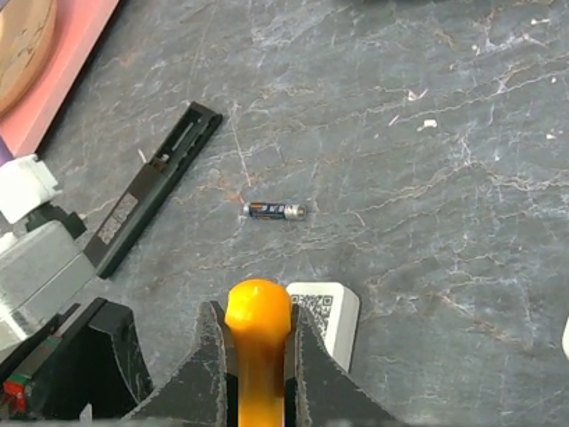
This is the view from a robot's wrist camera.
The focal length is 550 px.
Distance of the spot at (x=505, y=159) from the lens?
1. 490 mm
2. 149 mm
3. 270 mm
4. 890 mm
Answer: 3. 270 mm
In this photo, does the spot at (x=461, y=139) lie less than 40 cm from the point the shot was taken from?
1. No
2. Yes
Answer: 2. Yes
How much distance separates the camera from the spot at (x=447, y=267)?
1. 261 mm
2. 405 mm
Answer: 1. 261 mm
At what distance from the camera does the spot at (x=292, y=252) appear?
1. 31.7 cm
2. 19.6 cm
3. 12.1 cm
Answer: 1. 31.7 cm
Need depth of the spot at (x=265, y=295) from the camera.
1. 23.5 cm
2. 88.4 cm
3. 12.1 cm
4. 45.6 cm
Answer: 3. 12.1 cm
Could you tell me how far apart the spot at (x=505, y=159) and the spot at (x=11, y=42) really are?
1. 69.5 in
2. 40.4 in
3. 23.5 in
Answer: 3. 23.5 in
